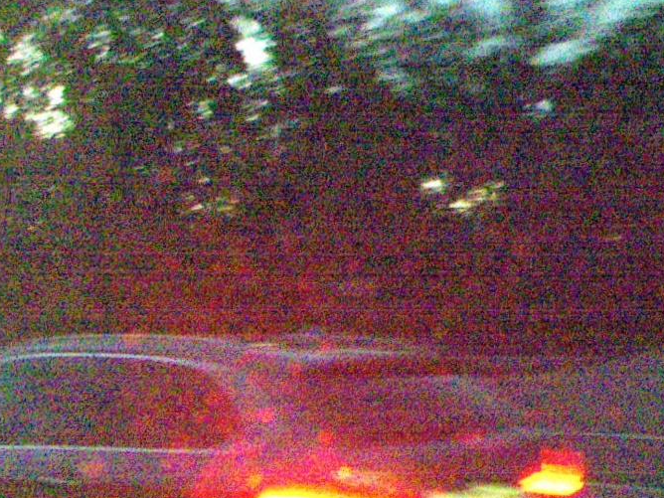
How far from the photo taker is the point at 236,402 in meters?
4.14

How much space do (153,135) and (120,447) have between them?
161 ft

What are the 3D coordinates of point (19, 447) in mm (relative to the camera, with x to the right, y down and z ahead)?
(-1237, 793, 4404)

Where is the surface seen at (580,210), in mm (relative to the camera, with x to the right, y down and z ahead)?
(9775, -1584, 38141)

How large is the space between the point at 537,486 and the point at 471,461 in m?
0.26

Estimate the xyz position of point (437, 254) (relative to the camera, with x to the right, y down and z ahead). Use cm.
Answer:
(525, 23, 4870)

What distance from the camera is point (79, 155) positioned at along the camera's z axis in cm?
5268

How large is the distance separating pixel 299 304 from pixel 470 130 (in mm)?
10539

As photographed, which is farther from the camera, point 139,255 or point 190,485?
point 139,255

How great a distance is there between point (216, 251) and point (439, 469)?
62.0 metres

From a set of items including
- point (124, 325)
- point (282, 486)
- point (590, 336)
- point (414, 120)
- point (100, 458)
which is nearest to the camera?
point (282, 486)

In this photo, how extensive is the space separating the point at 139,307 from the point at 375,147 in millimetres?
13411

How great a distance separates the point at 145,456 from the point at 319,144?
41.1 m

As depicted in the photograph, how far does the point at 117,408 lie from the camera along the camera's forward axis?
4545 mm

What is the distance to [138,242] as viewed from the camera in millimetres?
52822

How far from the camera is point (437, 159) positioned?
48243mm

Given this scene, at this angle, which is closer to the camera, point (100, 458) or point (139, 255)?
point (100, 458)

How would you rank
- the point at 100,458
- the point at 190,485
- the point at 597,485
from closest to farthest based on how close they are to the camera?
the point at 597,485, the point at 190,485, the point at 100,458

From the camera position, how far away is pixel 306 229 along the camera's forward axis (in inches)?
1721

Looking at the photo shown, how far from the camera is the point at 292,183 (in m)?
45.4

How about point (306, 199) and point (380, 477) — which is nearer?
point (380, 477)

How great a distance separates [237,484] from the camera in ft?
11.6

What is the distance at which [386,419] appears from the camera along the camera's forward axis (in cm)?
345
